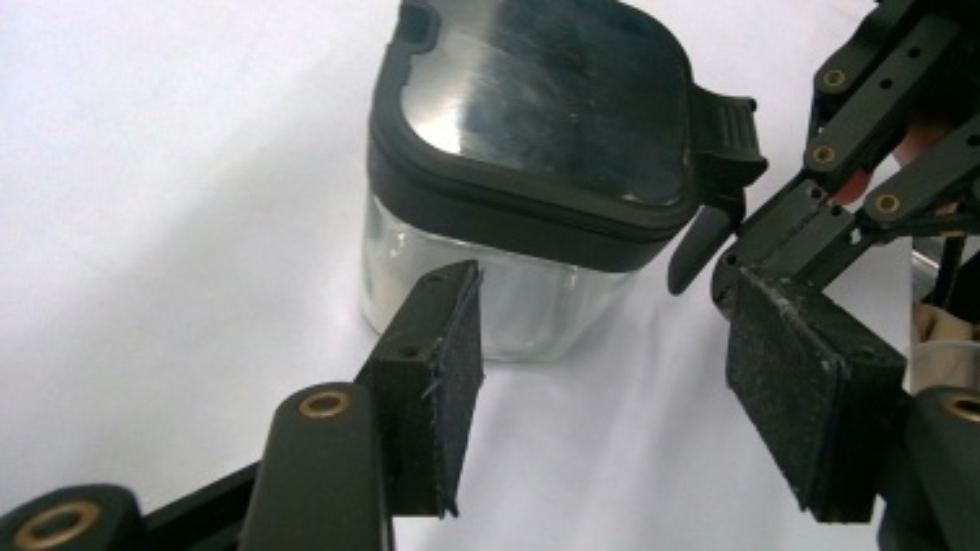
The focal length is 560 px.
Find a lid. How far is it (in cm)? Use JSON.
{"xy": [536, 149], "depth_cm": 11.4}
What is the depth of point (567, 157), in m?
0.116
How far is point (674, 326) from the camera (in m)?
0.213
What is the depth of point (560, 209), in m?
0.113
